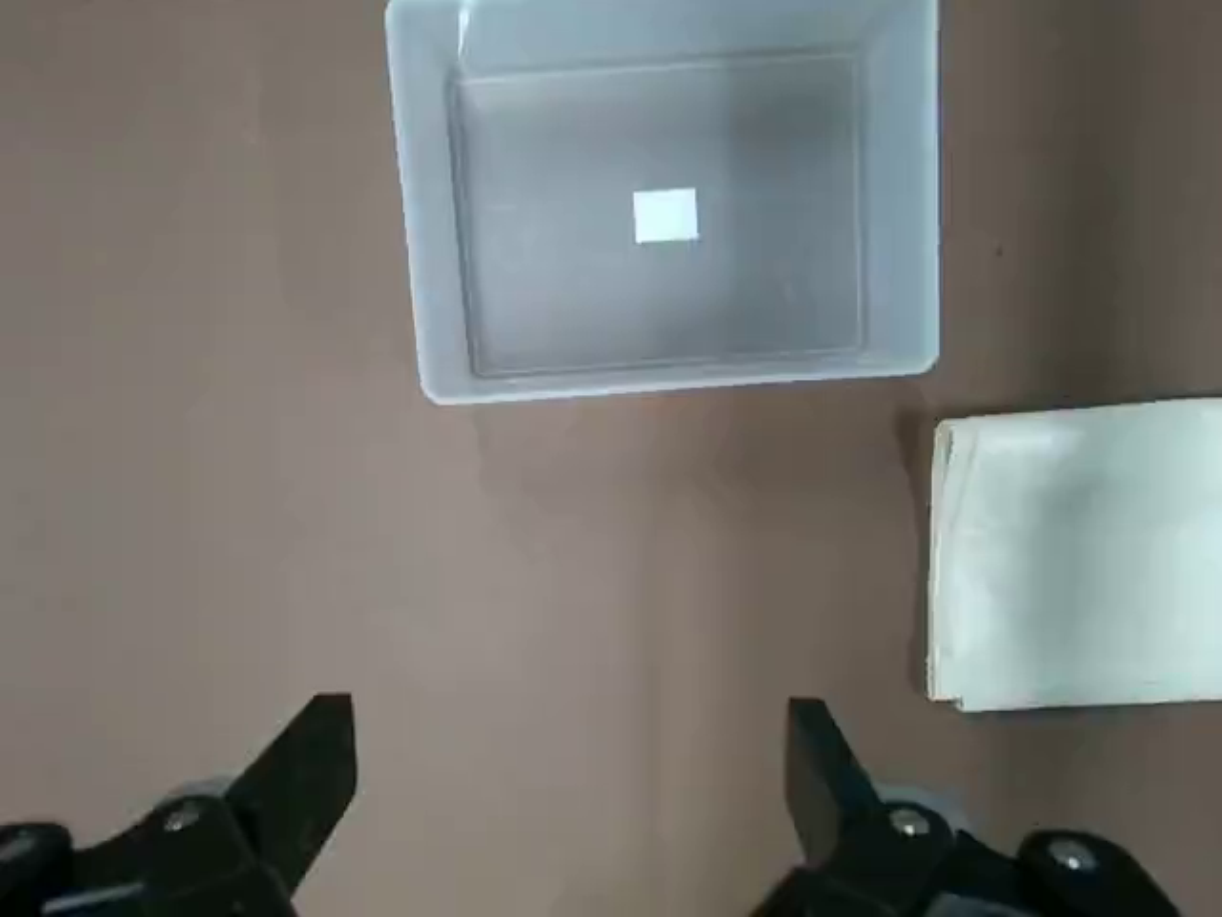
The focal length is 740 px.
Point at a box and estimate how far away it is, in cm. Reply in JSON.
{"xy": [663, 191], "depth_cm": 54.3}
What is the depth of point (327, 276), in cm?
54.9
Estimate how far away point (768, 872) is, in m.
0.622
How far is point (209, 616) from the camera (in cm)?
58.9
